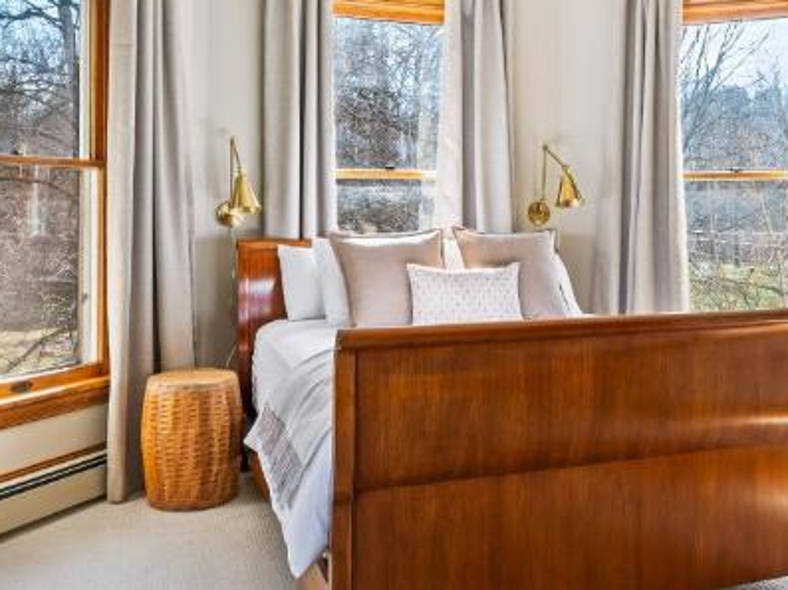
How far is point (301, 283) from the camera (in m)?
4.00
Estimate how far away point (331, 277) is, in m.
3.87
